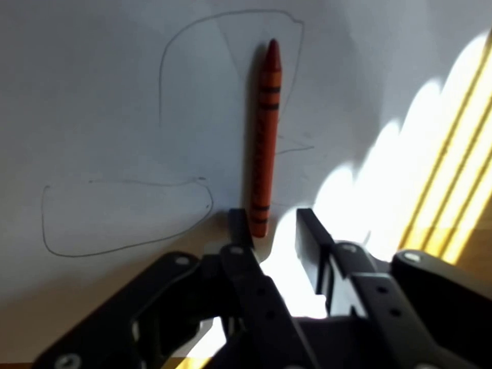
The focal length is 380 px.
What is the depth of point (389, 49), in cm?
15.3
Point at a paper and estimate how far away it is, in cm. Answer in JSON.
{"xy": [63, 136], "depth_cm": 13.8}
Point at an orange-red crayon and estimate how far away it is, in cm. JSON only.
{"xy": [271, 70], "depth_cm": 14.1}
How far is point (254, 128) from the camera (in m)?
0.15
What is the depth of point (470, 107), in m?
0.18
